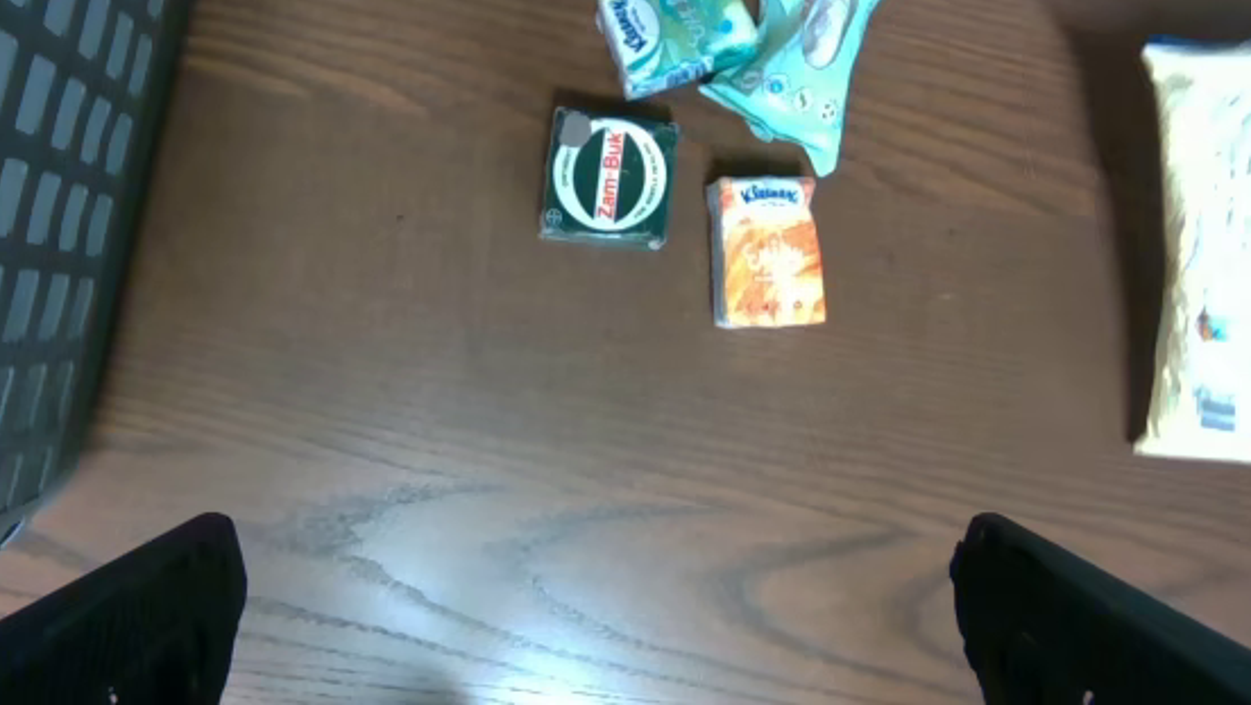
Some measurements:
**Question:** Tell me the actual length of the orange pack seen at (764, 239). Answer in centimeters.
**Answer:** Around 7.2 cm.

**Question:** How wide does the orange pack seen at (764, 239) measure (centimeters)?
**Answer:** Around 5.1 cm.

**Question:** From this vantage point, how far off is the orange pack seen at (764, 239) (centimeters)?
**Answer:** Around 35.7 cm.

